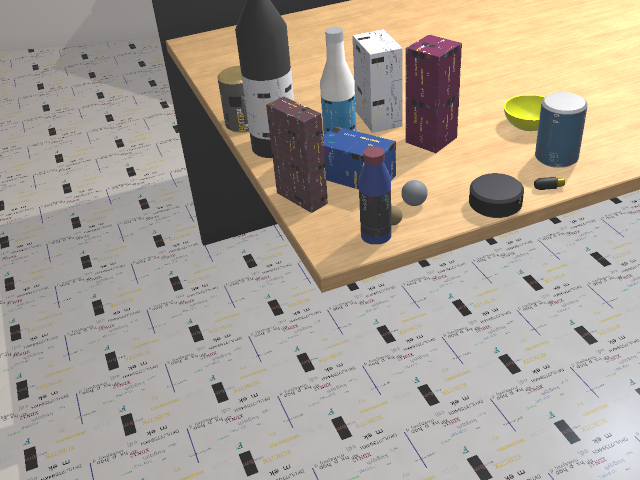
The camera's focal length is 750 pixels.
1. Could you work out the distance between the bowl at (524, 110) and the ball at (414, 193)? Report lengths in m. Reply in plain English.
Straight line: 0.38 m.
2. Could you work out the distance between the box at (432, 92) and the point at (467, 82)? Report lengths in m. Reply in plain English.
Straight line: 0.31 m.
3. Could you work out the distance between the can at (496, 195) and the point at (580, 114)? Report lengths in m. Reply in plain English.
Straight line: 0.21 m.
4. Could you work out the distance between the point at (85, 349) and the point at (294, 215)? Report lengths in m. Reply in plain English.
Straight line: 0.95 m.
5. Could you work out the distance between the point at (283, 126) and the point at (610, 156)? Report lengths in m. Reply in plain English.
Straight line: 0.58 m.
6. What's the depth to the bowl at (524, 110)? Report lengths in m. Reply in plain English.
That's 1.44 m.
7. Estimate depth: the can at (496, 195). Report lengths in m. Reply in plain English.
I'd estimate 1.18 m.
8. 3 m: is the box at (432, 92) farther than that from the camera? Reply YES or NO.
NO
